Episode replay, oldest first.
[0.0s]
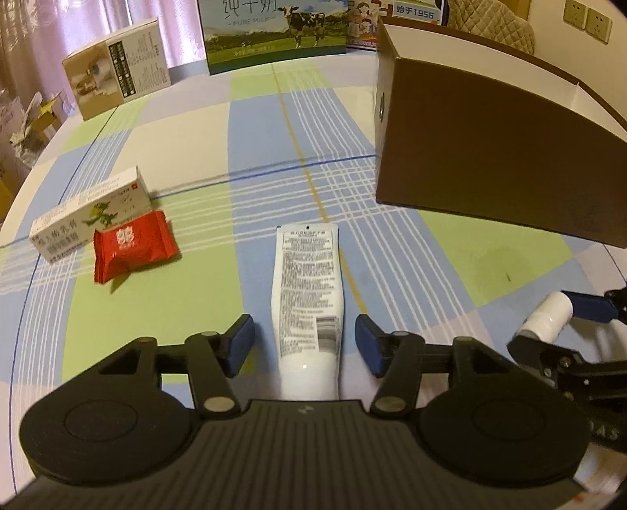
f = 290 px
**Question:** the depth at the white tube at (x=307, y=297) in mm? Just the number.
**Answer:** 166

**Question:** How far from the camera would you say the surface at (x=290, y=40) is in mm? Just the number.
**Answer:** 439

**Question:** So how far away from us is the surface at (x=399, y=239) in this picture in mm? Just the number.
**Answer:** 210

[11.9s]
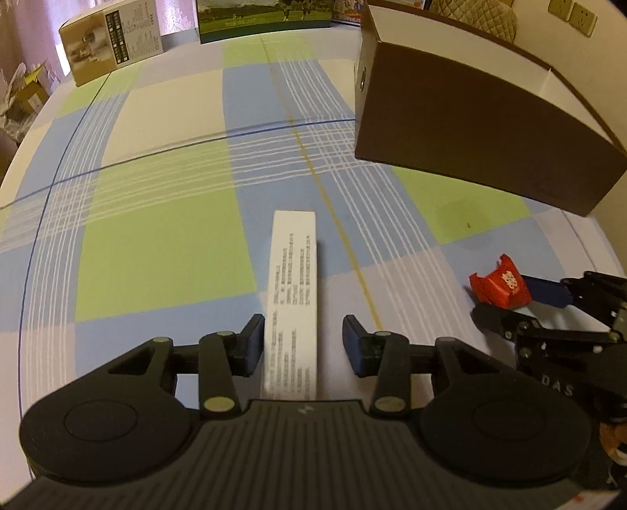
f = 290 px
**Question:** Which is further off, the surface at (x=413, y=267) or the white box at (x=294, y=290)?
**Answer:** surface at (x=413, y=267)

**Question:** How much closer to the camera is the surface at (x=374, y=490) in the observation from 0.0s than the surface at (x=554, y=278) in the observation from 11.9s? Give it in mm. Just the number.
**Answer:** 174

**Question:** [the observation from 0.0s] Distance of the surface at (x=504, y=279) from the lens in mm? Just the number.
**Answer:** 184

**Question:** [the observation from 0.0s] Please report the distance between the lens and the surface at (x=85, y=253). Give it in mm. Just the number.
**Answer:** 209

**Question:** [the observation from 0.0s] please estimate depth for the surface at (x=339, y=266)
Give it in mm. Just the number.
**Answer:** 189

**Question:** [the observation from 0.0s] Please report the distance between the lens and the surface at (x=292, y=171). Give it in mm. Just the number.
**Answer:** 261

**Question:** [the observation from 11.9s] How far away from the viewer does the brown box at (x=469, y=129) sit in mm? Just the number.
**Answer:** 214

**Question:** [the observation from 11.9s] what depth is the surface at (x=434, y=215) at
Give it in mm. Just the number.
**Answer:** 240

